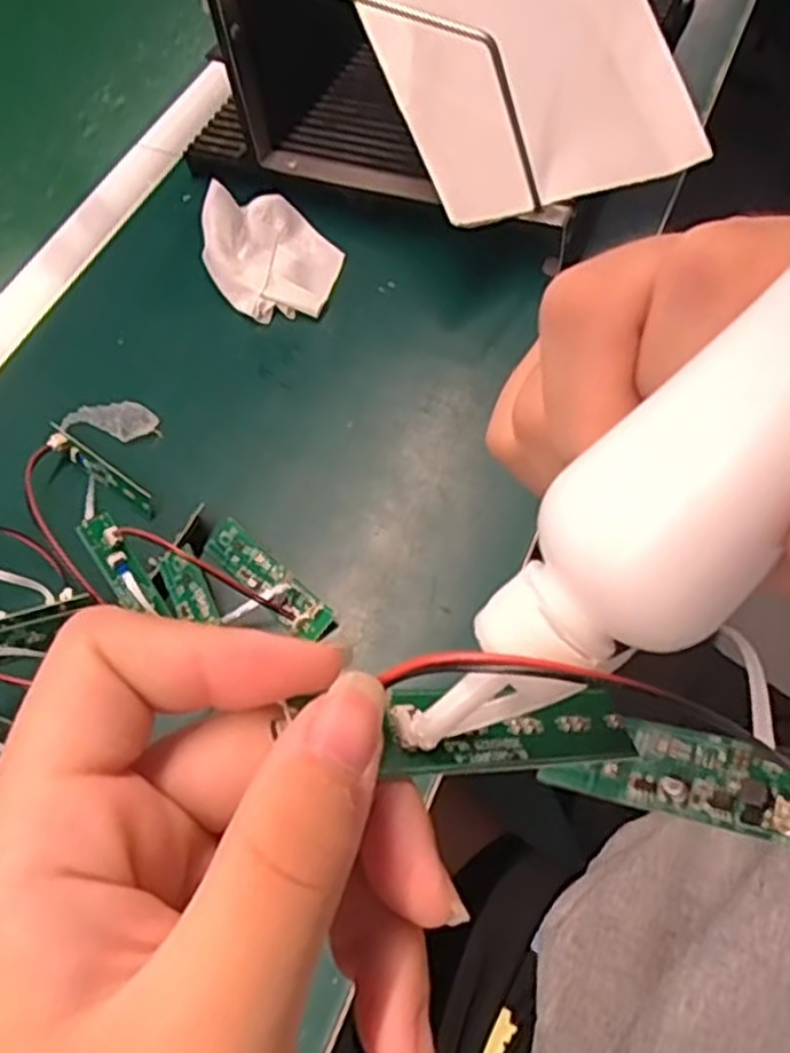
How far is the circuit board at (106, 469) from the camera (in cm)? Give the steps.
Edges: (50, 433), (153, 511)
True size ≈ 7.3 cm
Size in pixels = √((153 − 50)² + (511 − 433)²) = 129 px
Focal length ≈ 800 px
Depth = focal length × true size ÷ size in pixels = 800 × 7.3 ÷ 129 = 45.3 cm
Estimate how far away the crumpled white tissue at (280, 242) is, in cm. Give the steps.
Edges: (267, 194), (267, 325)
True size ≈ 8.4 cm
Size in pixels = 325 − 194 = 131 px
Depth = focal length × true size ÷ size in pixels = 800 × 8.4 ÷ 131 = 51.3 cm
